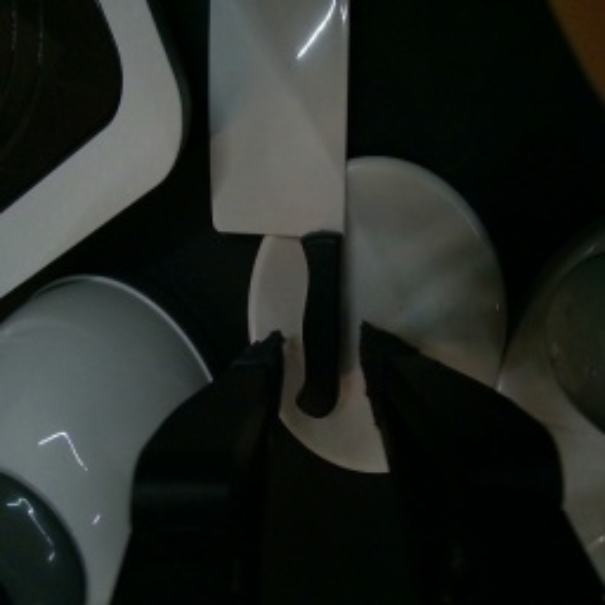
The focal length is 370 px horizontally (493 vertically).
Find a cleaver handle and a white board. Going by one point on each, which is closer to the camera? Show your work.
Cleaver handle: pixel (324, 296), depth ≈ 14.8 cm
White board: pixel (152, 124), depth ≈ 12.2 cm
Comparison: 12.2 < 14.8
Answer: white board
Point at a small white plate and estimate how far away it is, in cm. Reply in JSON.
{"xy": [438, 261], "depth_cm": 14.3}
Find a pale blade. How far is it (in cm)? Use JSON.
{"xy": [275, 119], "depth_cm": 14.4}
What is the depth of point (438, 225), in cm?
14.1
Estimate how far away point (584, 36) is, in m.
0.128
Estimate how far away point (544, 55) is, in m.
0.132
